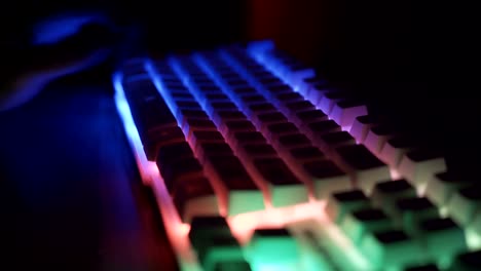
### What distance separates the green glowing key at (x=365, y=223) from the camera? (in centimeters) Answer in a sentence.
The z-distance from the camera to the green glowing key at (x=365, y=223) is 28.7 cm.

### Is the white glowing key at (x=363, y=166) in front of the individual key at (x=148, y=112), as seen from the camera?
Yep.

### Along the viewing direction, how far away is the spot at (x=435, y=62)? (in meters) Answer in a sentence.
The spot at (x=435, y=62) appears at a camera distance of 0.395 m.

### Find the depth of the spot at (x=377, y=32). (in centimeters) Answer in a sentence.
From the viewpoint of this photo, the spot at (x=377, y=32) is 44.0 cm away.

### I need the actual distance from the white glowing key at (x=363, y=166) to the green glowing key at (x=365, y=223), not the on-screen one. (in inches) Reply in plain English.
Straight-line distance, the white glowing key at (x=363, y=166) to the green glowing key at (x=365, y=223): 1.5 in.

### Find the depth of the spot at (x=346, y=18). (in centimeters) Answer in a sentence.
From where the picture was taken, the spot at (x=346, y=18) is about 47.4 cm away.

